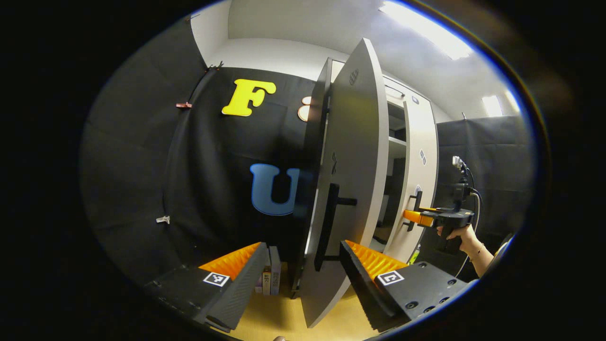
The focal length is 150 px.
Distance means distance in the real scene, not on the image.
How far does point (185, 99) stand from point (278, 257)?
3.447ft

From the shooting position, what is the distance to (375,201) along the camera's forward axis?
15.1 cm

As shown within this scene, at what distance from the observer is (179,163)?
0.617m

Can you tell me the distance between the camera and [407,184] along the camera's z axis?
37.1 centimetres

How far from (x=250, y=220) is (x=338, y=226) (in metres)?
0.675

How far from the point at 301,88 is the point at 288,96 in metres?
0.127

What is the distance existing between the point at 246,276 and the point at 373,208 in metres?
0.144

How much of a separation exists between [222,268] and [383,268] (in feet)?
0.393

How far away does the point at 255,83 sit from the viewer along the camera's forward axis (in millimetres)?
750

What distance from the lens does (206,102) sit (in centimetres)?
65.2

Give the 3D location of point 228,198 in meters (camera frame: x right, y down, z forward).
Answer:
(-0.395, 0.146, 0.732)

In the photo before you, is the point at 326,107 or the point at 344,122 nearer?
the point at 344,122

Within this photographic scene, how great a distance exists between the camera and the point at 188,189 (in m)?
0.642

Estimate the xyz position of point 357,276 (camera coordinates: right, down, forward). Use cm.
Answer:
(3.9, 8.4, 8.0)

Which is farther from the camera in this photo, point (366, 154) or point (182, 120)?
point (182, 120)

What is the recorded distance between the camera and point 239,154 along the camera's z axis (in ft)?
2.456

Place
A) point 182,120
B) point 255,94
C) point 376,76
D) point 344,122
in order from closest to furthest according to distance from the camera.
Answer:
point 376,76 → point 344,122 → point 182,120 → point 255,94

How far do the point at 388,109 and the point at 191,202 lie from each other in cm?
108.6

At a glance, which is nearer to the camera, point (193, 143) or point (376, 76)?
point (376, 76)

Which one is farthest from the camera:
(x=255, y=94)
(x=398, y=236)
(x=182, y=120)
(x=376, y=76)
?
(x=255, y=94)

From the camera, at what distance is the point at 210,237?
0.687 m

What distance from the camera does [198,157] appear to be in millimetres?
662

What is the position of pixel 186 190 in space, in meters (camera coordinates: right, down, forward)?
(-0.628, 0.101, 0.639)
